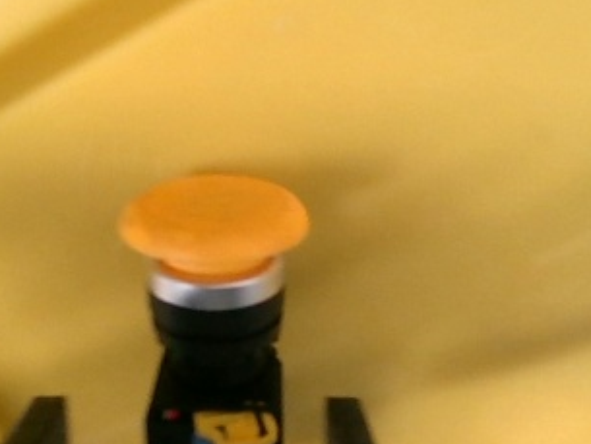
Does a 2cm opening suffice to grasp the yellow button at (216,227) across its width? Answer yes or no.
no

Camera distance of the yellow button at (216,227)? Use a full sentence.
The distance from the camera to the yellow button at (216,227) is 14.6cm.

